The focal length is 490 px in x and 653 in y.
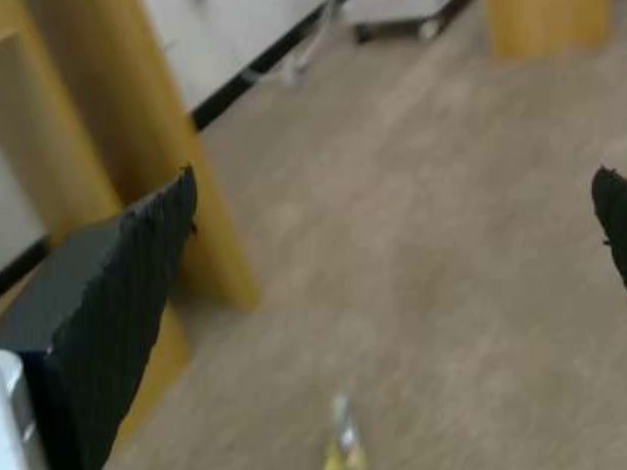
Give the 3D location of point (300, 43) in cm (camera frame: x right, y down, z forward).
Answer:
(-4.2, -52.8, 174.9)

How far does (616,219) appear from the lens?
0.110 metres

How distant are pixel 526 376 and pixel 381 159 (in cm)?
51.5

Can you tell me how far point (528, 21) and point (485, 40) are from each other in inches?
7.25

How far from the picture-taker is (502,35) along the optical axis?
1.029 m

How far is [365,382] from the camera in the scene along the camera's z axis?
0.614 metres

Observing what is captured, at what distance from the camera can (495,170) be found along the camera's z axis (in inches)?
31.48

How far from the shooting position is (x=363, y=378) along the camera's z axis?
2.035ft

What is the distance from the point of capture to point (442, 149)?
2.983 feet

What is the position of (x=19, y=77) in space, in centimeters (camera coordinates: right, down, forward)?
(-36.4, -14.9, 62.7)

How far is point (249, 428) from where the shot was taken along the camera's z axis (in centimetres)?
63.8

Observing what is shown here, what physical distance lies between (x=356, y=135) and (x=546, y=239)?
524 mm

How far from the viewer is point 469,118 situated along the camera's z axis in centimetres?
95.0

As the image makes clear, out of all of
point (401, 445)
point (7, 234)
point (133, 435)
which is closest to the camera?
point (401, 445)

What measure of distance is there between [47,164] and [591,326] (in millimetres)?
736

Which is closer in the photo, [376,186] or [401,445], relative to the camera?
[401,445]

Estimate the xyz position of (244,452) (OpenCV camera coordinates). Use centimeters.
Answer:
(-8.1, 19.8, 61.7)

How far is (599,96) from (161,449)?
2.736 feet

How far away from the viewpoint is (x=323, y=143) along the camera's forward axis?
44.46 inches

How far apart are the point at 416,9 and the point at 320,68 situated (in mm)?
342

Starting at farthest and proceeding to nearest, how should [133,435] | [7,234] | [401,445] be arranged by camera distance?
[7,234] > [133,435] > [401,445]

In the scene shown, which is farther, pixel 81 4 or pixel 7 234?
pixel 7 234
